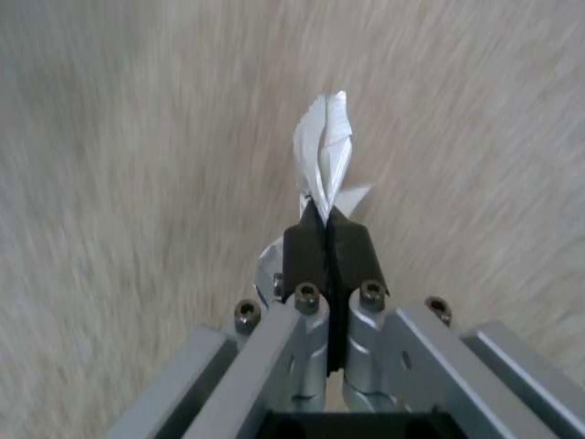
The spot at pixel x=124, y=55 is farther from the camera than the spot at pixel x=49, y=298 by 3 cm.
